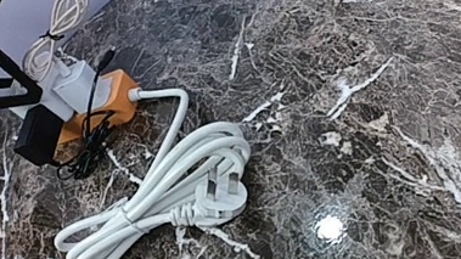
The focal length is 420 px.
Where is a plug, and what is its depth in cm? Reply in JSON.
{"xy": [223, 195], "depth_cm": 28.0}
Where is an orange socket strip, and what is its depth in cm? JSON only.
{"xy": [119, 103], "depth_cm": 39.5}
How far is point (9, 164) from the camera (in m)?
0.485
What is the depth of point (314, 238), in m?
0.251
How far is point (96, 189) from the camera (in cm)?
37.4
